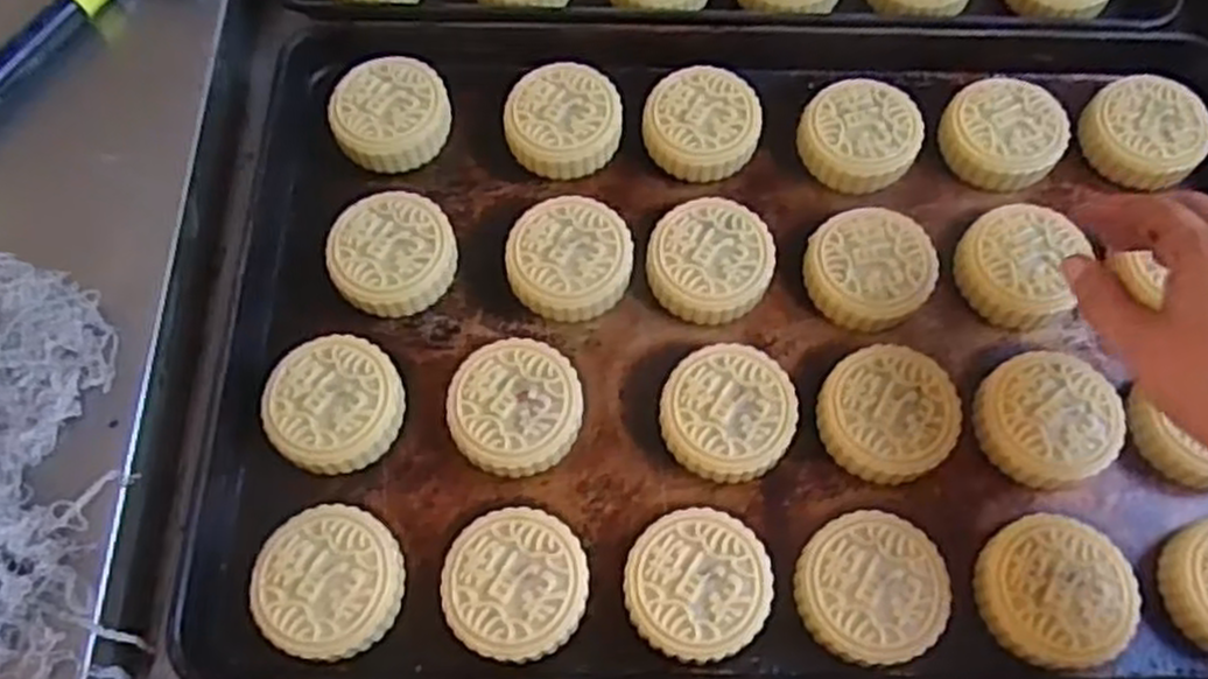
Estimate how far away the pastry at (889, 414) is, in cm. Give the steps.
Edges: (815, 414), (962, 414)
True span ≈ 7.9 cm
Span in the image = 962 - 815 = 147 px
Focal length ≈ 910 px
Distance = focal length × true span / span in the image = 910 × 7.9 / 147 = 48.9 cm
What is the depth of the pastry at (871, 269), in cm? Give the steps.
Edges: (802, 269), (939, 269)
True span ≈ 7.9 cm
Span in the image = 939 - 802 = 137 px
Distance = focal length × true span / span in the image = 910 × 7.9 / 137 = 52.5 cm
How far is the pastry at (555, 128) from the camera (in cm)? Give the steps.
Edges: (502, 121), (623, 121)
True span ≈ 7.4 cm
Span in the image = 623 - 502 = 121 px
Distance = focal length × true span / span in the image = 910 × 7.4 / 121 = 55.7 cm
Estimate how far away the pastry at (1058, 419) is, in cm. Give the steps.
Edges: (972, 421), (1126, 421)
True span ≈ 8.2 cm
Span in the image = 1126 - 972 = 154 px
Distance = focal length × true span / span in the image = 910 × 8.2 / 154 = 48.5 cm
